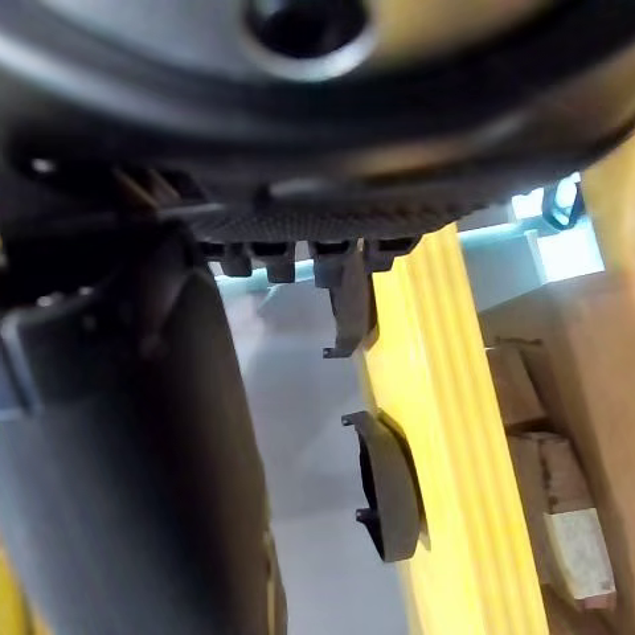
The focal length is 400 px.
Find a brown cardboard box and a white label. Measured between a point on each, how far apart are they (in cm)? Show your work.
Brown cardboard box: at (598, 334), depth: about 46.2 cm
White label: at (576, 532), depth: about 44.5 cm
Difference across the image: about 22.5 cm
Depth difference = 46.2 - 44.5 = 1.7 cm
Total distance = sqrt(difference across the image^2 + depth difference^2) = sqrt(22.5^2 + 1.7^2) = 22.6 cm
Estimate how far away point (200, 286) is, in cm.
7.6
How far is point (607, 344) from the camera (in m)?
0.461
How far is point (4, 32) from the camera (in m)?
0.046
